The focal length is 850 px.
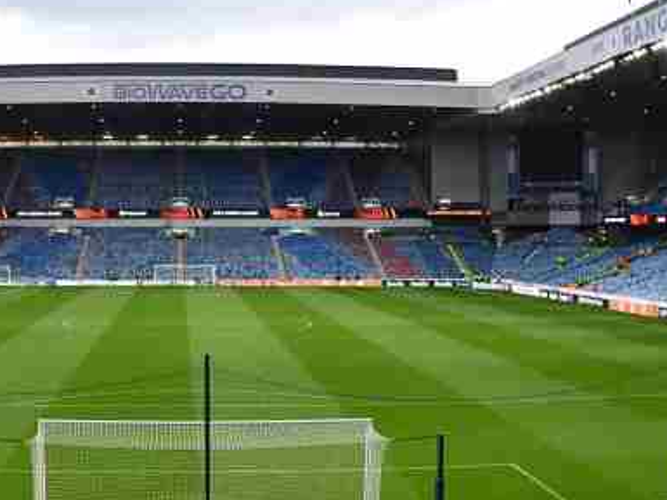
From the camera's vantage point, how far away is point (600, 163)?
67361 mm

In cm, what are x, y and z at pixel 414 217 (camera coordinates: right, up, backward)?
(577, 319, -7150)

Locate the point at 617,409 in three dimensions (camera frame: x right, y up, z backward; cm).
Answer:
(666, -364, -2373)

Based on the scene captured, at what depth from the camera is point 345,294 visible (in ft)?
178

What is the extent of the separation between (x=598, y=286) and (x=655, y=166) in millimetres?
17728

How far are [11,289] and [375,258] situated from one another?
26476 millimetres

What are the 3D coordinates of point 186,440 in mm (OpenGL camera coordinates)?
(-3326, -3901, -18765)

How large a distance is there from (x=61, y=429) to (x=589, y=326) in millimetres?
26702

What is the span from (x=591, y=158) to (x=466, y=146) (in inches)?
359

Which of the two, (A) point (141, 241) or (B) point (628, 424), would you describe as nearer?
(B) point (628, 424)

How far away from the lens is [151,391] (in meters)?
23.7

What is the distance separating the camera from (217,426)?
18.8m

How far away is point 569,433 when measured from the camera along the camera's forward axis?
21097 millimetres

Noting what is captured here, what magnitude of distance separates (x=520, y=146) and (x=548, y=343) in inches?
1449

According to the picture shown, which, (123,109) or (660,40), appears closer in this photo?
(660,40)

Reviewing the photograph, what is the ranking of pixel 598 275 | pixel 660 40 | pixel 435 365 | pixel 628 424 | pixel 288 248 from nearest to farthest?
pixel 628 424 → pixel 435 365 → pixel 660 40 → pixel 598 275 → pixel 288 248

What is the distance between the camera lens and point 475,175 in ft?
233

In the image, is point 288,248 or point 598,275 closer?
point 598,275

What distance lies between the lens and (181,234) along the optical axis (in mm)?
66052

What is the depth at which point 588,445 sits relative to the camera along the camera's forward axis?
20.1 m

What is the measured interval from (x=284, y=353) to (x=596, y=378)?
9.86m

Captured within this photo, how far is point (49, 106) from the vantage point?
2318 inches

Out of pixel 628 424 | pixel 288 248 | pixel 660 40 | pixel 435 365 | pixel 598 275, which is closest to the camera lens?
pixel 628 424
